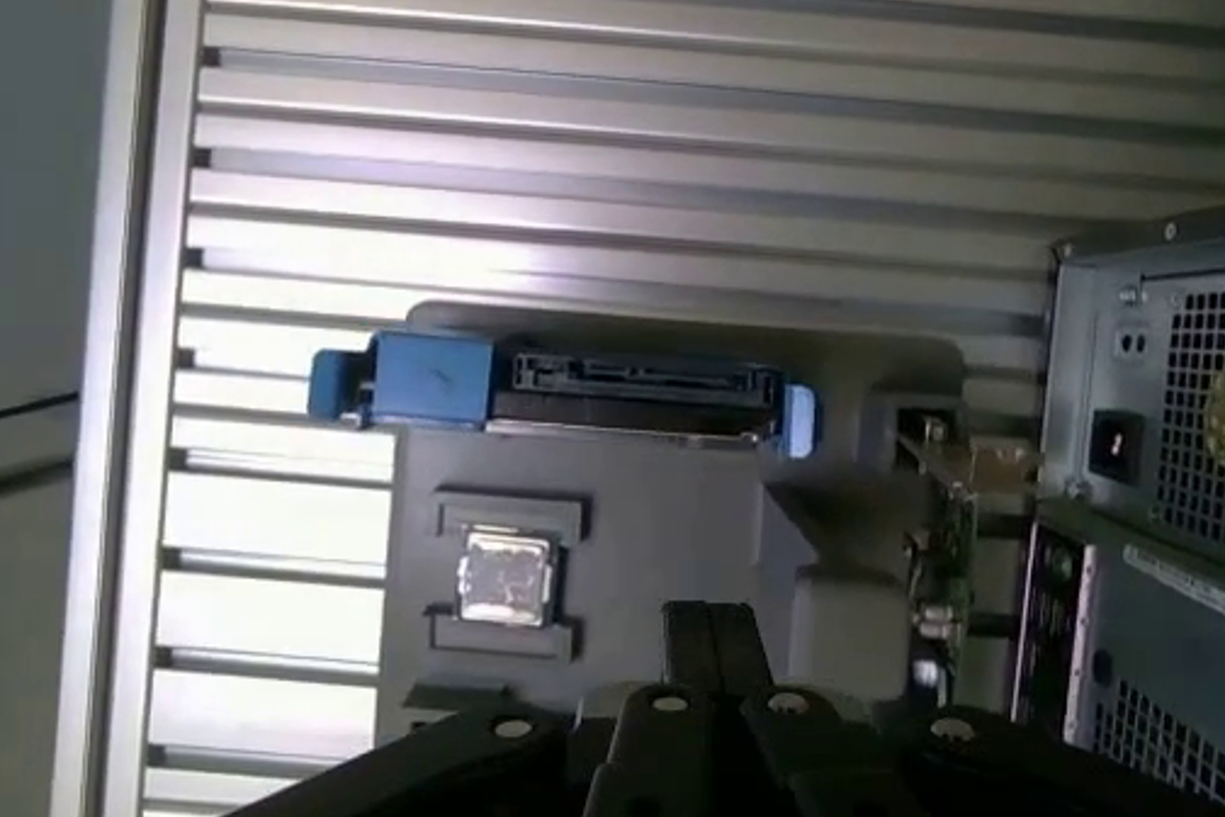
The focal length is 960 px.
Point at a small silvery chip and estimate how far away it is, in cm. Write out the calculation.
Pixel: (506, 570)
Edges: (457, 575), (549, 580)
Span in pixels = sqrt((549 - 457)**2 + (580 - 575)**2) = 92 px
Real span ~ 3.4 cm
Depth = focal length * real span / span in pixels = 960 * 3.4 / 92 = 35.5 cm
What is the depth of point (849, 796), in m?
0.089
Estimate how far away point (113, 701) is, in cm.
37.7
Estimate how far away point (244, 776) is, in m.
0.377
